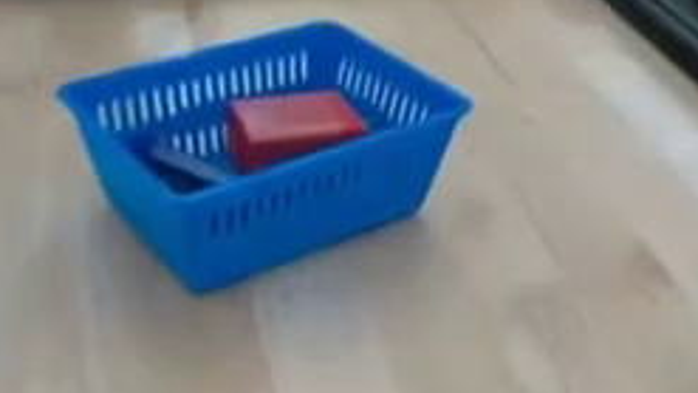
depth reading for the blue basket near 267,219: 37.3 centimetres
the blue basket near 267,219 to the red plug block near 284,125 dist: 5.4 centimetres
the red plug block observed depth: 40.4 centimetres
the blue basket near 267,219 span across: 15.8 centimetres
